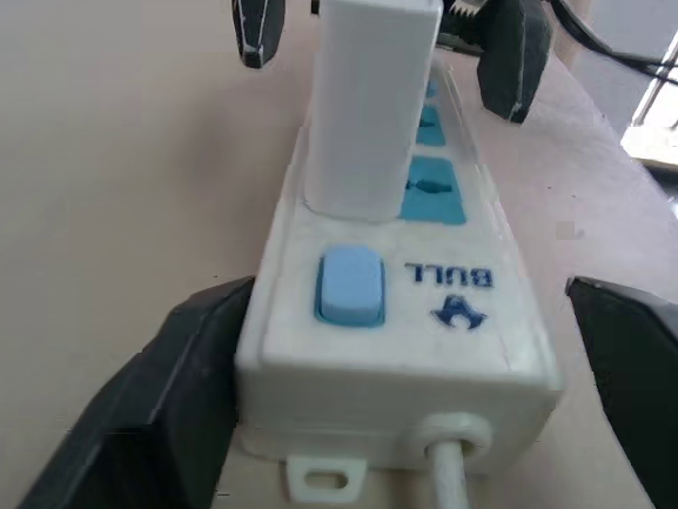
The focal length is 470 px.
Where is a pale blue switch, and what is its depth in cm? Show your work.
Location: (350, 285)
Edges: (316, 286), (384, 286)
Apparent size = 384 - 316 = 68 px
True size ~ 1.3 cm
Distance from the camera = focal length * true size / apparent size = 470 * 1.3 / 68 = 9.0 cm
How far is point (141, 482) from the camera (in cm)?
6.1
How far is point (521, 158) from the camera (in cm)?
22.1
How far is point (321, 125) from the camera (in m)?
0.10
